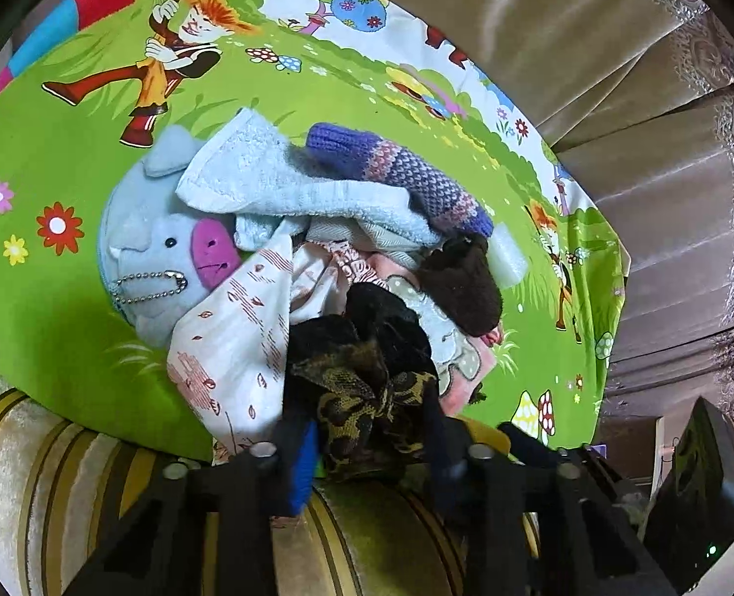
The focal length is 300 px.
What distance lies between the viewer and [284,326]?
110 millimetres

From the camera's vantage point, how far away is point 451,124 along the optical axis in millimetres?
385

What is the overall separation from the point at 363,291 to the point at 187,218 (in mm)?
90

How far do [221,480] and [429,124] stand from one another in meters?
0.408

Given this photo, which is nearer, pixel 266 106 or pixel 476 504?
pixel 476 504

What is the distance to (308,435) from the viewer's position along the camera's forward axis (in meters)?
0.088

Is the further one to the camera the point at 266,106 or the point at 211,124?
the point at 266,106

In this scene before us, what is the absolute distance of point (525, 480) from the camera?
2.48 inches

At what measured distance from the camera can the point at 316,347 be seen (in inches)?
4.21

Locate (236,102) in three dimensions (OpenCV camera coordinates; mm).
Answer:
(-103, -156, 189)

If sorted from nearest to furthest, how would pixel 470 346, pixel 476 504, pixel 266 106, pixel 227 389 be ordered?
pixel 476 504, pixel 227 389, pixel 470 346, pixel 266 106

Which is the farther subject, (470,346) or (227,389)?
(470,346)

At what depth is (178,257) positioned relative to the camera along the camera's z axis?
0.115 meters

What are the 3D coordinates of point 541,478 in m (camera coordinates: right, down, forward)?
(0.049, 0.050, 0.064)

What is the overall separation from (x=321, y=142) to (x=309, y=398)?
13.3 cm

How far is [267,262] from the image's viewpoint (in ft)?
0.406

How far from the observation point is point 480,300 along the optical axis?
0.539 ft

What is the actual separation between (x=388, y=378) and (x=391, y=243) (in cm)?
8.4

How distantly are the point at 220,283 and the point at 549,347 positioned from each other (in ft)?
1.231

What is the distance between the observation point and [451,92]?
17.24 inches

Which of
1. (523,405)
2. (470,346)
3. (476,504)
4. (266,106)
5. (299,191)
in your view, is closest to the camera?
(476,504)

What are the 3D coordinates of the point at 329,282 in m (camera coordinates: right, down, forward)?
(-0.017, -0.007, 0.140)
